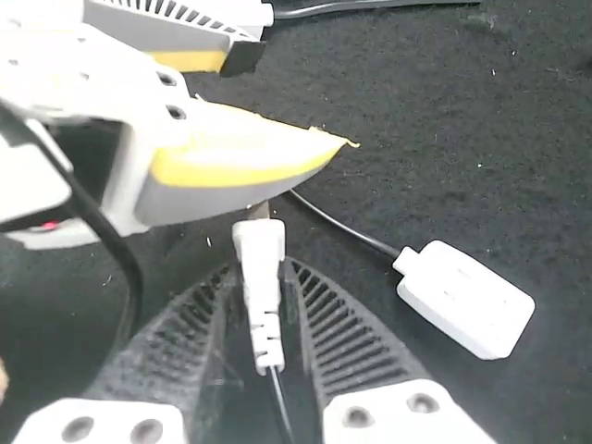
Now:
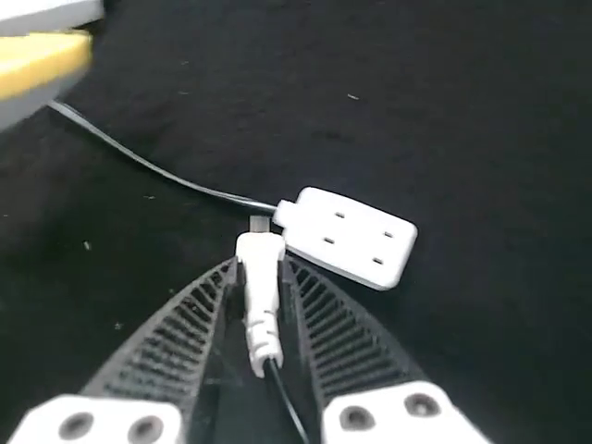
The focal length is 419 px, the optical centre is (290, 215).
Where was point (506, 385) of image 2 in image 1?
out of view
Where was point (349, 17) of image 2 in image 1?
[491, 98]
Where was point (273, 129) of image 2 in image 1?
[403, 179]
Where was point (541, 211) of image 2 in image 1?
out of view
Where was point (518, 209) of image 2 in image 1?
out of view
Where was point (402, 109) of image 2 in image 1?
[527, 192]
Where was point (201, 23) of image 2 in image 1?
[357, 72]
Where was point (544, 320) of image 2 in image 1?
out of view
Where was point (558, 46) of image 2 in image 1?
out of view
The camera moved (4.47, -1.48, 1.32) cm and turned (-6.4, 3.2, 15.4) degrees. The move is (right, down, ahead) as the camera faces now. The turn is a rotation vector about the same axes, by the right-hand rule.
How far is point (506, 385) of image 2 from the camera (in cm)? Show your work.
Match in image 1: out of view, so can't triangulate
Depth by eye ≈ 17.4 cm
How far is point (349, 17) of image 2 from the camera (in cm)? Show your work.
Match in image 1: (491, 98)
Lens distortion: small
With the camera's turn undone = (491, 98) rotated by (6.4, -3.2, -15.4) degrees = (426, 2)
Disparity in x = 426 - 349 = 77 px
Pixels from centre = 426 - 290 = 136 px
Depth = (focal length * move right - pixels from centre * move ahead) / disparity = (419 * 4.47 - 136 * 1.32) / 77 = (1872.93 - 179.52) / 77 = 1693.41 / 77 = 22.0 cm
